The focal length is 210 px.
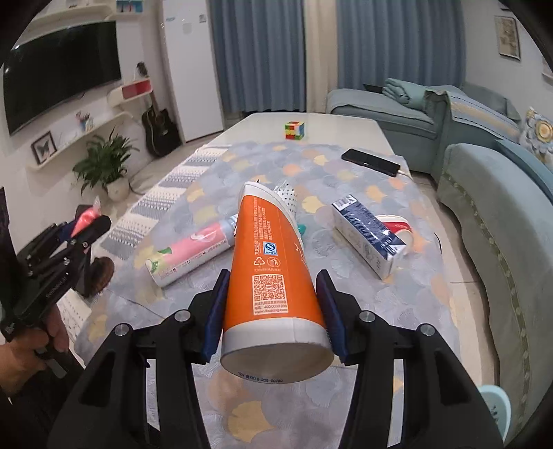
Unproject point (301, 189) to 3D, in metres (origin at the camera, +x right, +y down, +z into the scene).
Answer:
(0.056, -0.077, 0.458)

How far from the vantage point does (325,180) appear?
1.569 feet

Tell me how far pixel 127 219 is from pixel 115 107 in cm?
154.0

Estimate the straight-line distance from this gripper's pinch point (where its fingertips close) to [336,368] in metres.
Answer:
0.153

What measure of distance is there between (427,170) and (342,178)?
111.4 cm

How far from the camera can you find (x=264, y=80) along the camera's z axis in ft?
6.176

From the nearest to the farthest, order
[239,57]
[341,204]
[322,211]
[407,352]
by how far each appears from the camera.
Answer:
[407,352] < [341,204] < [322,211] < [239,57]

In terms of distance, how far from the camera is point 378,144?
67.1 centimetres

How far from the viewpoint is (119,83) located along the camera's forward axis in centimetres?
107.7

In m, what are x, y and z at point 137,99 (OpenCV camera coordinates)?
(-1.280, -1.156, 1.396)

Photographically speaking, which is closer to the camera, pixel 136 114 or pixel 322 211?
pixel 322 211

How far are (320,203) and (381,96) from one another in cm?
157.3

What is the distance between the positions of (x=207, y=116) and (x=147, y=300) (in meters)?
2.068

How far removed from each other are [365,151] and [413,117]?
776 millimetres

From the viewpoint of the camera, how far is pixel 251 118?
1023 mm

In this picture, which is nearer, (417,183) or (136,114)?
(417,183)

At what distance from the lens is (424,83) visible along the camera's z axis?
144.7cm

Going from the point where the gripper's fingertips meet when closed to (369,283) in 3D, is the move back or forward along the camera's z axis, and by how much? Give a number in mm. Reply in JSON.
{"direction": "forward", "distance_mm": 142}

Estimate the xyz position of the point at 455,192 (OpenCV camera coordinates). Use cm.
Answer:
(94.5, -16.9, 81.4)

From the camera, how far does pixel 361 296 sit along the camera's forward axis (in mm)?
257

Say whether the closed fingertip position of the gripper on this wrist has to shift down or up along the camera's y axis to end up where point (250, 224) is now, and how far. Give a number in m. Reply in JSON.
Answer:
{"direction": "up", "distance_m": 0.037}

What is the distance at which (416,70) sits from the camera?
1.385 metres

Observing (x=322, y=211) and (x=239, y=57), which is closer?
(x=322, y=211)

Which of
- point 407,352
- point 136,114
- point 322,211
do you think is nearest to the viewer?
point 407,352

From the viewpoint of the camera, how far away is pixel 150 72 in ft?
4.601

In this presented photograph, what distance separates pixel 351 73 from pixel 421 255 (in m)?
2.151

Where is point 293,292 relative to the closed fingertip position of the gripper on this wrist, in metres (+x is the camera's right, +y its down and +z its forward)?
(0.007, -0.006, -0.037)
